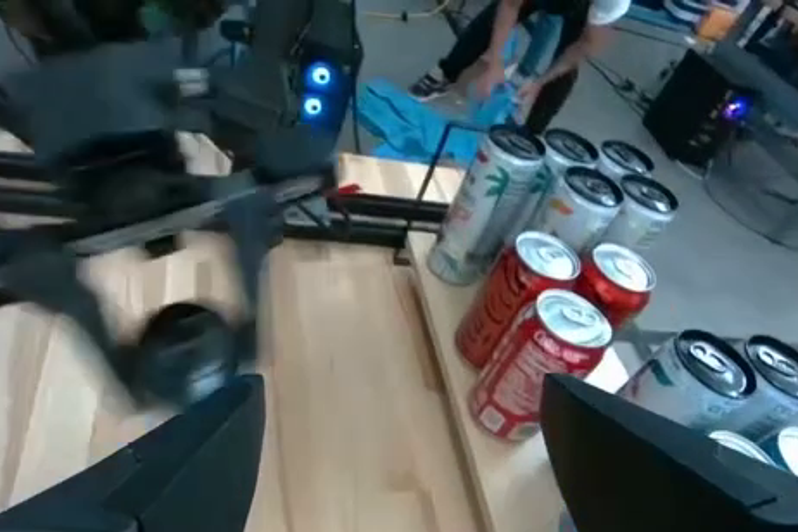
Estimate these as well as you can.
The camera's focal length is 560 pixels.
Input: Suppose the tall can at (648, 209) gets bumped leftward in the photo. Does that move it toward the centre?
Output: yes
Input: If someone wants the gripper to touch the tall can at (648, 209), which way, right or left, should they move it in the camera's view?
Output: right
